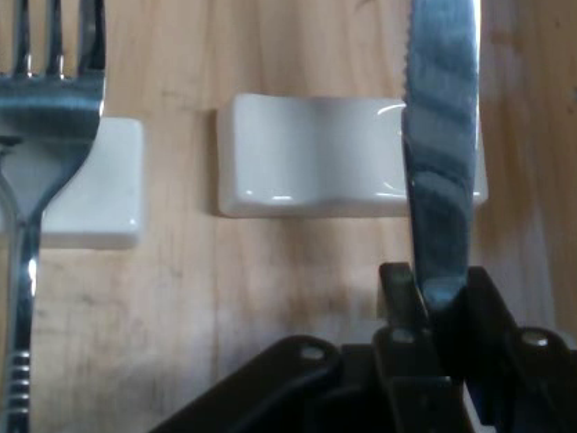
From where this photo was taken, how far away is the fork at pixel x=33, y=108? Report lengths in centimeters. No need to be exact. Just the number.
21
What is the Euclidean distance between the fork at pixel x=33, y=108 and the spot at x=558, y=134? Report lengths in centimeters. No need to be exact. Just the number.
15
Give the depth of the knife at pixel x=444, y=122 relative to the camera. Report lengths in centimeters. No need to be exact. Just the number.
16
